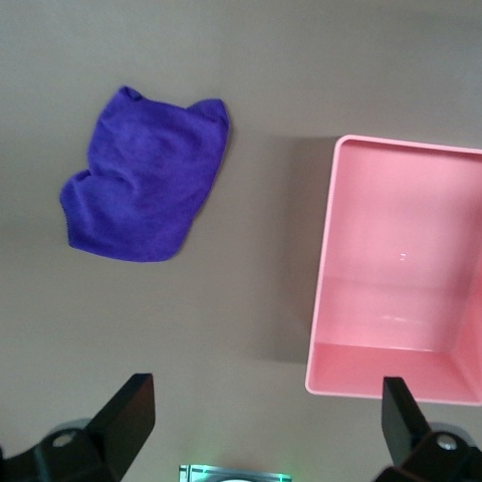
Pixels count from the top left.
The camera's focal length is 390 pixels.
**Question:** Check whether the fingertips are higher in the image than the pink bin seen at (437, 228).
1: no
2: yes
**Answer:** 1

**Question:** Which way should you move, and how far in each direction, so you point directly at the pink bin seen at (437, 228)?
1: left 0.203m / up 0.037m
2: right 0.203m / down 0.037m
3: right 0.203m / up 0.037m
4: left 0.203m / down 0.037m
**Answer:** 3

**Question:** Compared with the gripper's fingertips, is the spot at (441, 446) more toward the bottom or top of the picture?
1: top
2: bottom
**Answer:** 2

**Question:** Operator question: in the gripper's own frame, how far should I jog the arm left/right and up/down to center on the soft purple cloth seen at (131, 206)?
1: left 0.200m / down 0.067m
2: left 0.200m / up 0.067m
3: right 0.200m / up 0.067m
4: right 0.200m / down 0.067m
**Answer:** 2

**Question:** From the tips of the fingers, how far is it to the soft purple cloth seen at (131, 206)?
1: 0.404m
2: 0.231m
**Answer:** 1

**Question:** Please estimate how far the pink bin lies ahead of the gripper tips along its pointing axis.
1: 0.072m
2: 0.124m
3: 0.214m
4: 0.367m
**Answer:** 4

